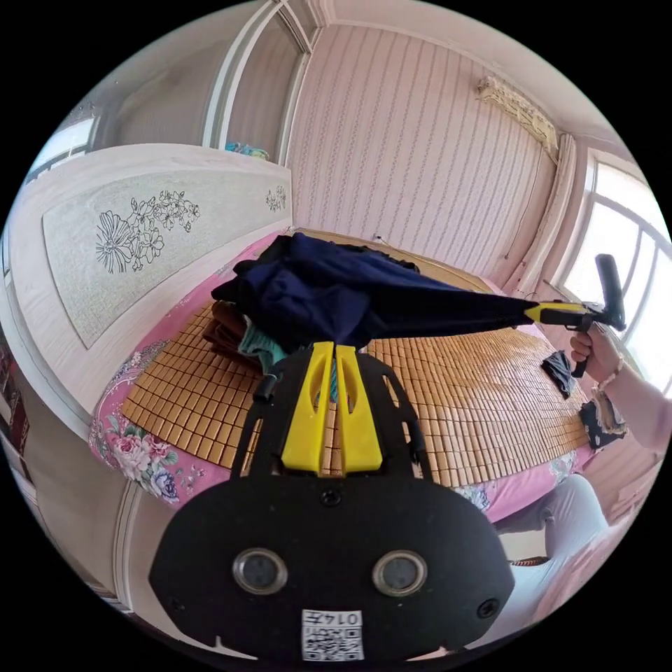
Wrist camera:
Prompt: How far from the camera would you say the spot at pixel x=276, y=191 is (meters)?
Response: The depth is 1.231 m.

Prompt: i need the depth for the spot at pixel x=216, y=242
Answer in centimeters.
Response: Looks like 72.5 cm.

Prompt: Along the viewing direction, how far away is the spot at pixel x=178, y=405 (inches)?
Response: Looks like 13.0 in.

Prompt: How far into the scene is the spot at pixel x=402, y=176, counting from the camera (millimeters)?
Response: Depth: 1497 mm.

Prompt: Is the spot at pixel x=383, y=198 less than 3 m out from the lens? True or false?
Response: True.

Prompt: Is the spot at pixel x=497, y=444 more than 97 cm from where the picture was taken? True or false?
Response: False.

